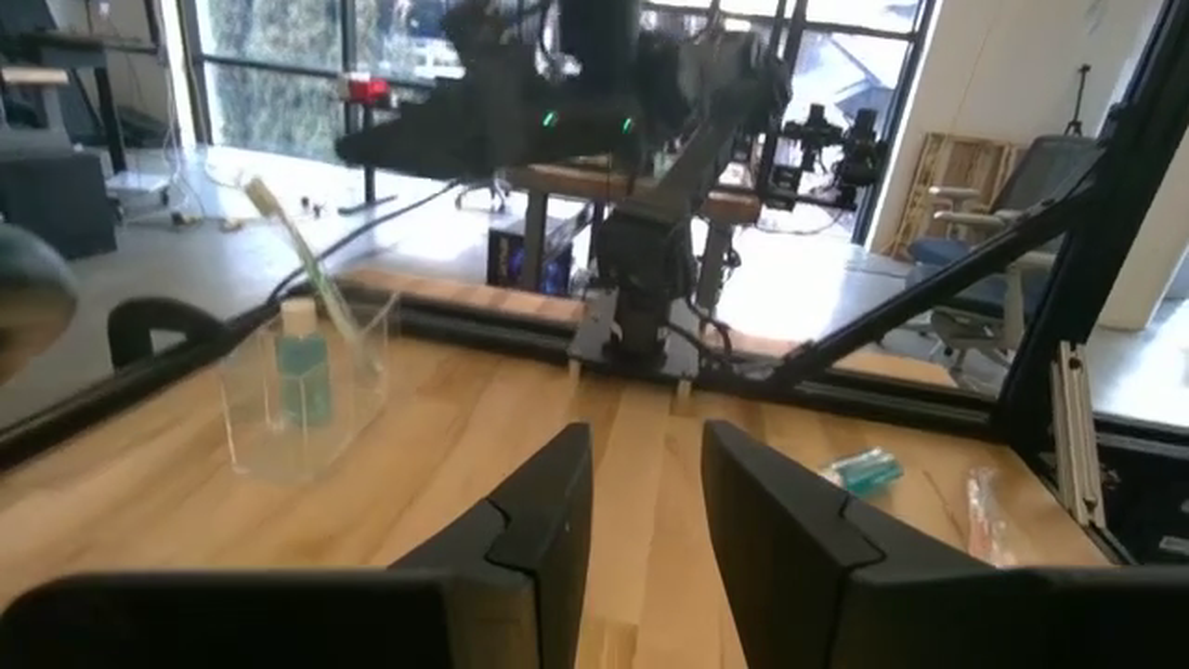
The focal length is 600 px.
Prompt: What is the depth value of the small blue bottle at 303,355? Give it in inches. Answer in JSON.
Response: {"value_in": 16.6}

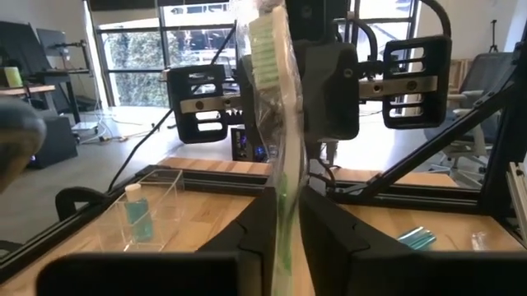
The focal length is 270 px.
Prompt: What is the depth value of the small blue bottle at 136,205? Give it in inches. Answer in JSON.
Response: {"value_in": 15.7}

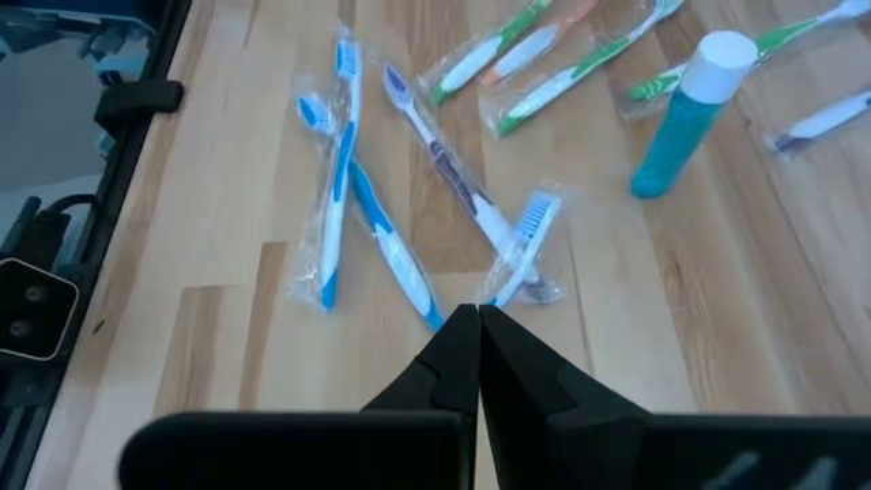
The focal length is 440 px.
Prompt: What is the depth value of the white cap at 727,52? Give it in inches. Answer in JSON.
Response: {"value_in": 7.1}

